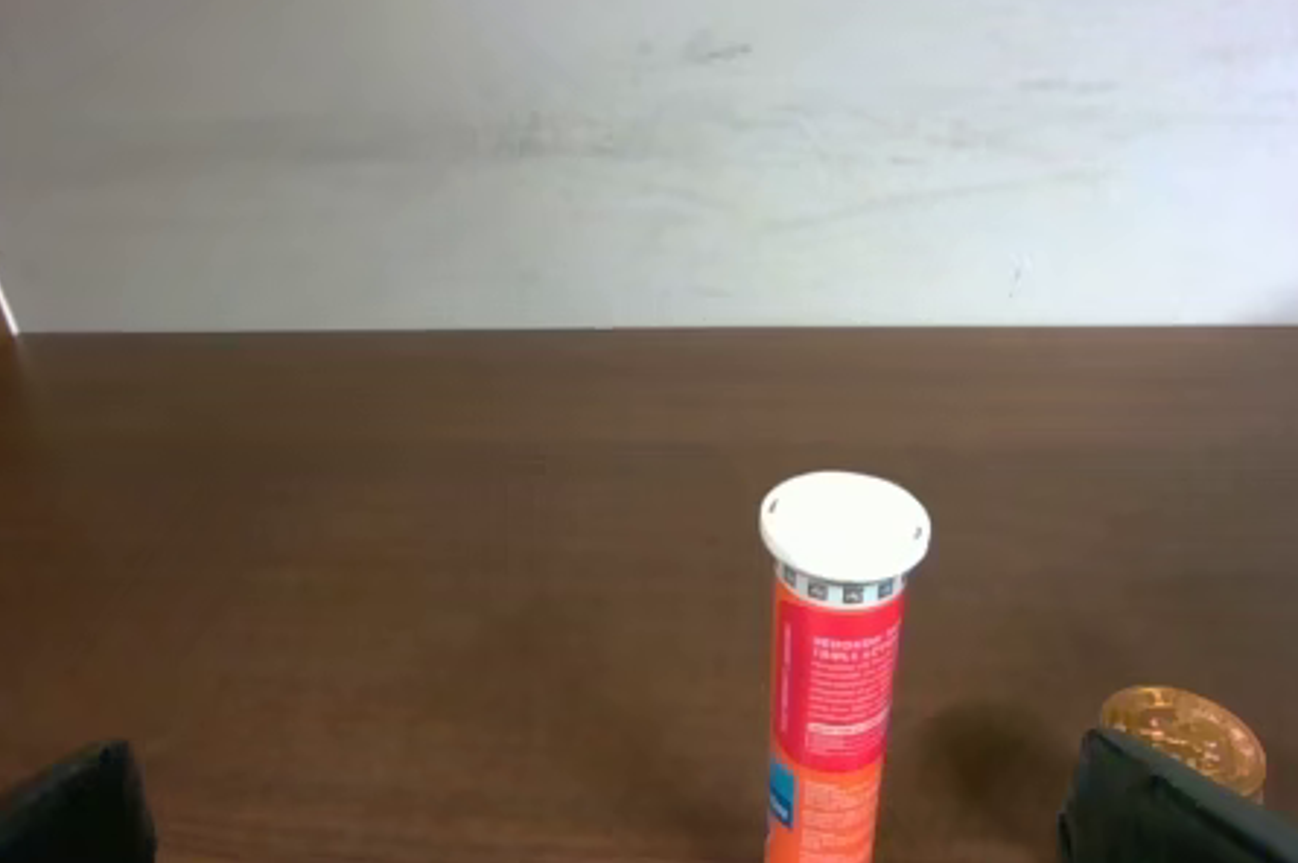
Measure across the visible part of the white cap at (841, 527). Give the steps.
Actual size ~ 3.2 cm
Edge pixels: (762, 527), (929, 527)
Size in the image = 929 - 762 = 167 px
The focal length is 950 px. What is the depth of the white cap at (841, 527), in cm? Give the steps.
Depth = focal length * actual size / size in the image = 950 * 3.2 / 167 = 18.2 cm
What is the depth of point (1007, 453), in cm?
47.2
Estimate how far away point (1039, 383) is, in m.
0.534
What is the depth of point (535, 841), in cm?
29.3
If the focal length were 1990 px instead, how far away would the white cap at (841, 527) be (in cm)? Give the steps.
Depth = focal length * actual size / size in the image = 1990 * 3.2 / 167 = 38.1 cm
